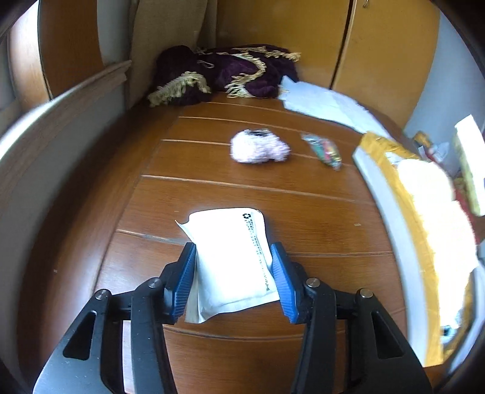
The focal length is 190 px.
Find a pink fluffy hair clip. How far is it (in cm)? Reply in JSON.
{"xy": [260, 145], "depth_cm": 17.6}
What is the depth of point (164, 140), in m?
0.214
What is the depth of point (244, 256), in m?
0.115
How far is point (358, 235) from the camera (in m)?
0.149
